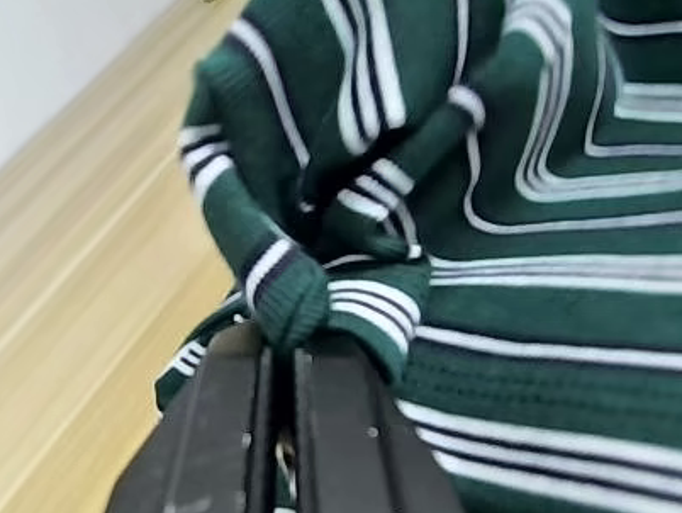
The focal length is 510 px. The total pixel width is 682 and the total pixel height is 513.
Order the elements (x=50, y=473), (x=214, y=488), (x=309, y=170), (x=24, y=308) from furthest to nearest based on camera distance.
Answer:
(x=24, y=308), (x=50, y=473), (x=309, y=170), (x=214, y=488)

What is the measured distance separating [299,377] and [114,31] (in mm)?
739

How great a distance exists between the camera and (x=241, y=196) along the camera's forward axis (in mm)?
91

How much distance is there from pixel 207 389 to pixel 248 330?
0.047 ft

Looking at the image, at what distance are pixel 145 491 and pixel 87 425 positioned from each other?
17.0 cm

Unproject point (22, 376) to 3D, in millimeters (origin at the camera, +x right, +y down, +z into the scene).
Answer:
(-164, 62, 246)

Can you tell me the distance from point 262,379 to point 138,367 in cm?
16.1

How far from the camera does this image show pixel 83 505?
170 millimetres

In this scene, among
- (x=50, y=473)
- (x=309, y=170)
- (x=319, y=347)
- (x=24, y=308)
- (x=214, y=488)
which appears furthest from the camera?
(x=24, y=308)

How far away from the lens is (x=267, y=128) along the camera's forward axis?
98mm

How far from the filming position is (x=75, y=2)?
0.62 m

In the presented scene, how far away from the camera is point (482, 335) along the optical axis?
0.386 ft

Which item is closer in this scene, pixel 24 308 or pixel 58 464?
pixel 58 464

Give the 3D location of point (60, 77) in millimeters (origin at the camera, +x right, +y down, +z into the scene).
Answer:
(-354, -227, 614)

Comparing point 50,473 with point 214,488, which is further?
point 50,473

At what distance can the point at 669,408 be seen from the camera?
110 mm

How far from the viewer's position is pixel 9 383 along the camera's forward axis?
24.5 cm

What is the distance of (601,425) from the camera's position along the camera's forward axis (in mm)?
111

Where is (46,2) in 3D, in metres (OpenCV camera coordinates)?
(-0.359, -0.311, 0.594)

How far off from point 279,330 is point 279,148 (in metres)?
0.04

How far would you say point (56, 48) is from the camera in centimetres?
60.9

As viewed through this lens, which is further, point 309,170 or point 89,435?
point 89,435

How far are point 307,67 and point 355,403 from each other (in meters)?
0.06
